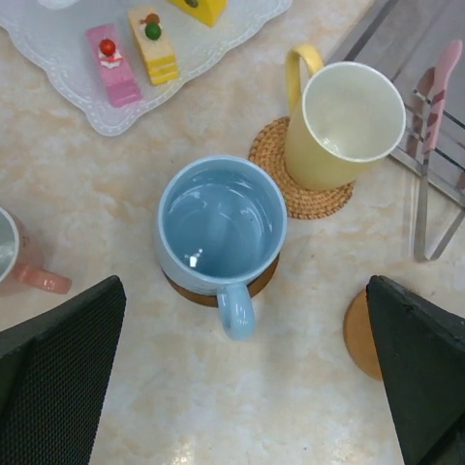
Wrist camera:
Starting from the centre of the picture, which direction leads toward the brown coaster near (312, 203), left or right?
right
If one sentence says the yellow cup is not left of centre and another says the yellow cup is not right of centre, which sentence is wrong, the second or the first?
the second
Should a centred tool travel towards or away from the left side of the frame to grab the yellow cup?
away from
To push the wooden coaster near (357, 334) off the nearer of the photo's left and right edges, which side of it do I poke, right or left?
left
